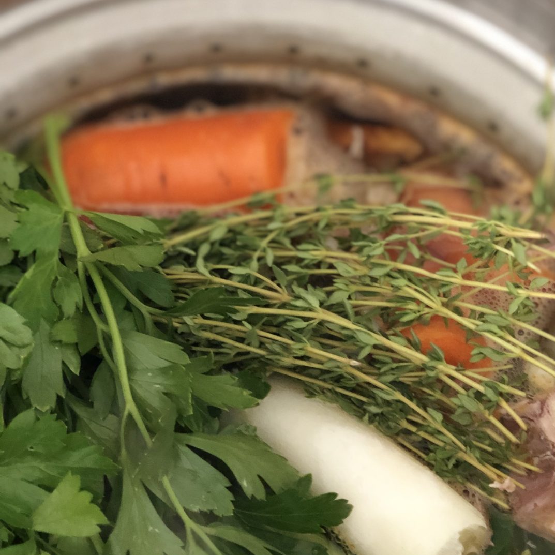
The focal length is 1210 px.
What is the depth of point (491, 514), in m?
0.338
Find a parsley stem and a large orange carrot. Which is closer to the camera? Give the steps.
Parsley stem: pixel (91, 269), depth ≈ 30.9 cm
Large orange carrot: pixel (177, 160), depth ≈ 39.7 cm
Compare the depths: 30.9 < 39.7
Answer: parsley stem
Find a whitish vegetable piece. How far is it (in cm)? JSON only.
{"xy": [375, 491], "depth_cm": 33.4}
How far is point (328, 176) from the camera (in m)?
0.383
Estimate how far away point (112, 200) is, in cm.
39.7
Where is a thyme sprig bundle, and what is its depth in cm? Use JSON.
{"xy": [371, 313], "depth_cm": 33.3}
